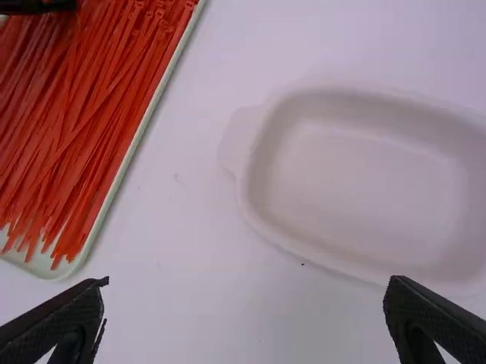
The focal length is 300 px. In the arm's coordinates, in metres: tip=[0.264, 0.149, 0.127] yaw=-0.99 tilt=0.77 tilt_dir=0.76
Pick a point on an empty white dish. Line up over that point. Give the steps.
Empty white dish: at (364, 183)
Where the gripper would land: (281, 285)
Offset right in the image ≈ 0.075 m
Offset up in the image ≈ 0.083 m
Image right, in the arm's axes = (cos(yaw), sin(yaw)) = (cos(-0.99), sin(-0.99)) = (0.549, -0.836)
Image up, in the arm's axes = (-sin(yaw), cos(yaw)) = (0.836, 0.549)
Move = offset right * image right + offset up * image up = 0.075 * (0.549, -0.836) + 0.083 * (0.836, 0.549) = (0.111, -0.017) m
Target = tip + move = (0.264, 0.149) + (0.111, -0.017) = (0.375, 0.132) m
Distance to move = sqrt(0.111^2 + (-0.017)^2) = 0.112 m
Lined up before the move (within 0.02 m)? 0.112 >= 0.02, so no
